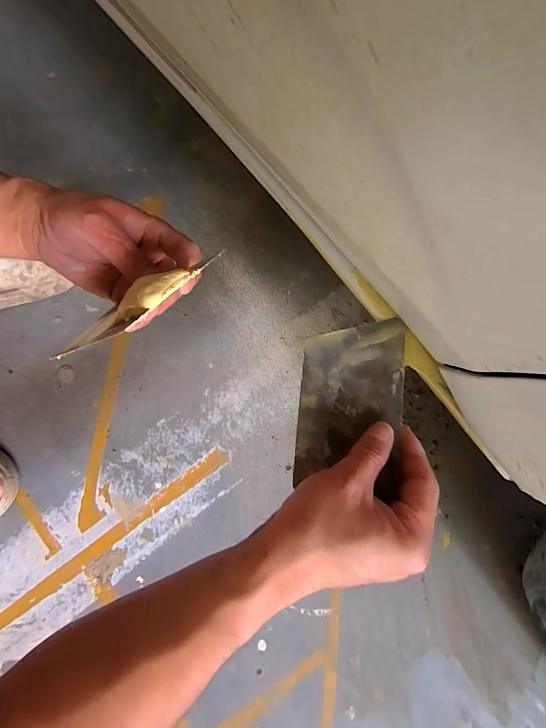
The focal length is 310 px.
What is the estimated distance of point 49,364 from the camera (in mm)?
491

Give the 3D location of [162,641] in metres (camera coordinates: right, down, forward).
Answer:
(-0.065, 0.165, 0.185)

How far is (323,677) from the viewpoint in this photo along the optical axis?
0.415 metres

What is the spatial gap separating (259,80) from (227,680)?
24.56 inches

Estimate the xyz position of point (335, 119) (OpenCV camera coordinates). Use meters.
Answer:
(0.026, -0.103, 0.131)

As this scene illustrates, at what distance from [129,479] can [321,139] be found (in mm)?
480

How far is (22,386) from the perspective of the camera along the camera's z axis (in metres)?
0.485

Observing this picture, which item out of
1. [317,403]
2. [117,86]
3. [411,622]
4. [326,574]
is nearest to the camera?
[326,574]

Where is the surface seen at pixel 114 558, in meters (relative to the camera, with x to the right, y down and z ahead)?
(-0.223, 0.272, 0.436)

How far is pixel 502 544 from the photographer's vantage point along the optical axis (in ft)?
1.422

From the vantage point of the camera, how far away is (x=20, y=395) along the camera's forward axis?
48.4 cm

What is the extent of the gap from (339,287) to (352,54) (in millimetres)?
397

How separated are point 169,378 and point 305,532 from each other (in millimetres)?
369

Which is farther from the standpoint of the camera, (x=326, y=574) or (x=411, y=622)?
(x=411, y=622)

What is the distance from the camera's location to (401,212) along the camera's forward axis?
134 millimetres

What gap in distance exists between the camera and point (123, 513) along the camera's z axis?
1.485 ft

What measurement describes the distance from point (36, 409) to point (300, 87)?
545 mm

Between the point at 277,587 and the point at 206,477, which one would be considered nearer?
the point at 277,587

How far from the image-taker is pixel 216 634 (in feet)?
0.570

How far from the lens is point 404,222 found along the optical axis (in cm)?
13.7

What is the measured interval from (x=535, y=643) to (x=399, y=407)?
1.543 ft

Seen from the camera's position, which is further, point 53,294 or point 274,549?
point 53,294

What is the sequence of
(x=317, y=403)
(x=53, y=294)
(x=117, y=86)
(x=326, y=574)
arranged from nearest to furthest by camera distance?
(x=326, y=574) < (x=317, y=403) < (x=53, y=294) < (x=117, y=86)
